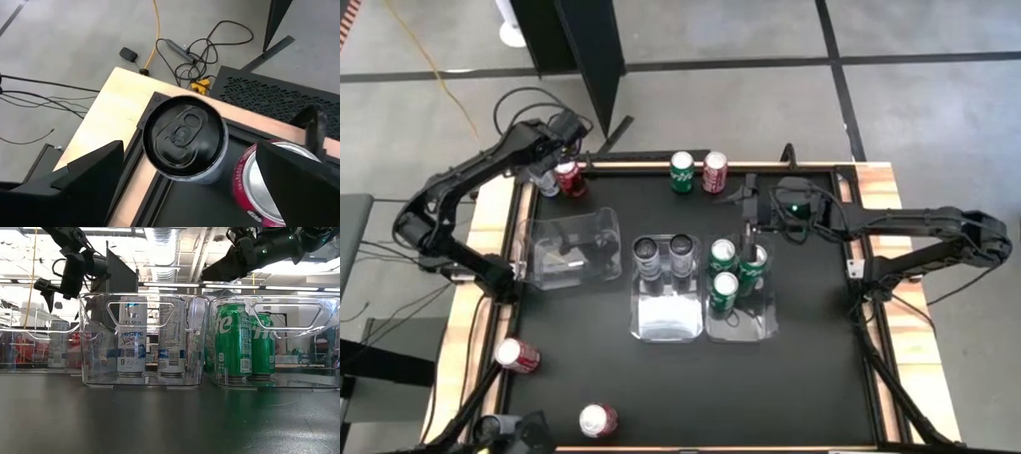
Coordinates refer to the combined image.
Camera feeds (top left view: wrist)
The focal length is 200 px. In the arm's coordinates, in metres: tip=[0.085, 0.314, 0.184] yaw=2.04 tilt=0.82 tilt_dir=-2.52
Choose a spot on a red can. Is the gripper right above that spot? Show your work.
Red can: pixel (257, 182)
Where the gripper would land: (195, 165)
Error right in the image ≈ 0.045 m
Error up in the image ≈ -0.008 m
Image right, in the arm's axes = (cos(yaw), sin(yaw)) = (cos(2.04), sin(2.04)) = (-0.452, 0.892)
Image up, in the arm's axes = (-sin(yaw), cos(yaw)) = (-0.892, -0.452)
Move = error right × image right + error up × image up = 0.045 × (-0.452, 0.892) + (-0.008) × (-0.892, -0.452) = (-0.013, 0.044) m
New position = tip + move = (0.085, 0.314) + (-0.013, 0.044) = (0.072, 0.358) m
Distance to move = √((-0.013)² + 0.044²) = 0.046 m
Lined up (within 0.02 m)? 0.046 ≥ 0.02, so no
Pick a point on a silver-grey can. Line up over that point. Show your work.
Silver-grey can: pixel (185, 142)
Where the gripper would land: (195, 165)
Error right in the image ≈ -0.007 m
Error up in the image ≈ 0.016 m
Image right, in the arm's axes = (cos(yaw), sin(yaw)) = (cos(2.04), sin(2.04)) = (-0.452, 0.892)
Image up, in the arm's axes = (-sin(yaw), cos(yaw)) = (-0.892, -0.452)
Move = error right × image right + error up × image up = -0.007 × (-0.452, 0.892) + 0.016 × (-0.892, -0.452) = (-0.011, -0.013) m
New position = tip + move = (0.085, 0.314) + (-0.011, -0.013) = (0.074, 0.301) m
Distance to move = √((-0.011)² + (-0.013)²) = 0.017 m
Lined up before moving (within 0.02 m)? 0.017 < 0.02, so yes
